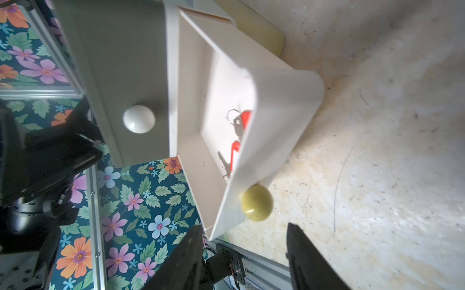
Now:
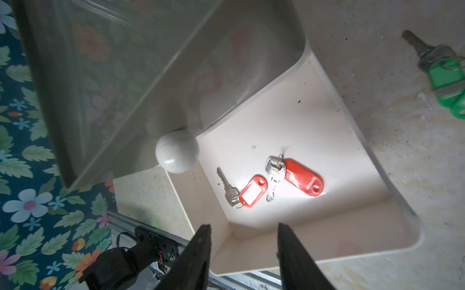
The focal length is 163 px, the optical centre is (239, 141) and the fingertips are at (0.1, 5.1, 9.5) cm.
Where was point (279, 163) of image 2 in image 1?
[240, 121]
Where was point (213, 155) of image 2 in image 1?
[213, 140]
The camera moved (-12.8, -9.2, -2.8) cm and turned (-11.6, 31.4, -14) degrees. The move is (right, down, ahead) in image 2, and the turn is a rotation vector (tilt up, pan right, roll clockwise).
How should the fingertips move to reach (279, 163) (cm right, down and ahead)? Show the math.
Same point in image 1: (240, 121)
Lens distortion: small
With the camera's turn undone = (240, 121) rotated by (11.6, -31.4, 14) degrees = (150, 68)
Parallax in x = 150 - 279 = -129 px
Pixels from centre = 150 - 239 = -89 px
Depth = (focal length · move right - pixels from centre · move ahead) / parallax = (163 · (-12.8) - (-89) · (-2.8)) / (-129) = (-2086.4 - 249.2) / (-129) = -2335.6 / (-129) = 18.1 cm
Right of the camera ≈ 4.5 cm
Down from the camera ≈ 2.3 cm
Offset = (right, down, depth) - fingertips = (4.5, 2.3, 18.1) - (0.1, 5.1, 9.5) = (4.4, -2.8, 8.6) cm
Would closing now pinch that exact spot? no
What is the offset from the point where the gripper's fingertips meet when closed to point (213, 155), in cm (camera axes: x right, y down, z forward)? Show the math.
Same point in image 1: (213, 140)
Lens distortion: small
With the camera's turn undone = (213, 140) rotated by (11.6, -31.4, 14) degrees = (104, 78)
Parallax in x = 104 - 213 = -109 px
Pixels from centre = 104 - 239 = -135 px
Depth = (focal length · move right - pixels from centre · move ahead) / parallax = (163 · (-12.8) - (-135) · (-2.8)) / (-109) = (-2086.4 - 378) / (-109) = -2464.4 / (-109) = 22.6 cm
Right of the camera ≈ -3.6 cm
Down from the camera ≈ 1.8 cm
Offset = (right, down, depth) - fingertips = (-3.6, 1.8, 22.6) - (0.1, 5.1, 9.5) = (-3.7, -3.3, 13.1) cm
Would closing now pinch that exact spot? no
